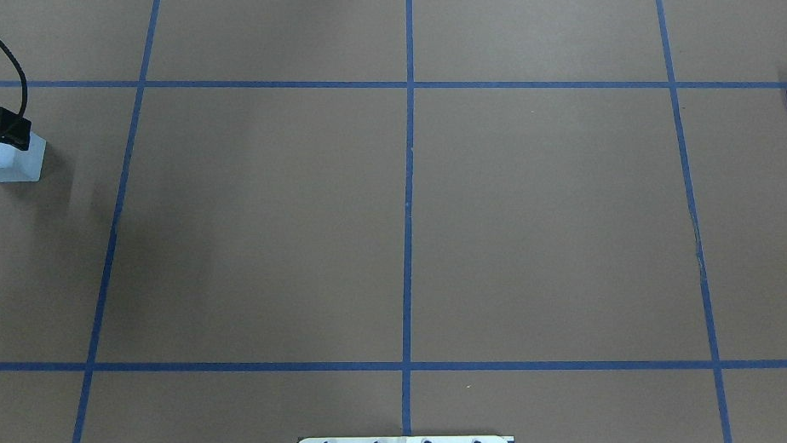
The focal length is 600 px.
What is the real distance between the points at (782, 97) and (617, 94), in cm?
24.9
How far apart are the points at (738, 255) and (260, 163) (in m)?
0.680
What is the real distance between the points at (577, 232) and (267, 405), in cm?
46.2
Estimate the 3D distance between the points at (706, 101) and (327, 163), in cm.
57.2
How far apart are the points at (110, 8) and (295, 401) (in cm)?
66.4
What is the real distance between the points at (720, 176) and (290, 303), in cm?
62.8
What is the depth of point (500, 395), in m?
0.749
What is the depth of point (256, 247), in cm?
81.3
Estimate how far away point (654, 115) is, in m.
0.889
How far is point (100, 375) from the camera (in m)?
0.748
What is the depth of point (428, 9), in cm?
94.8
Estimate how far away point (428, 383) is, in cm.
75.3
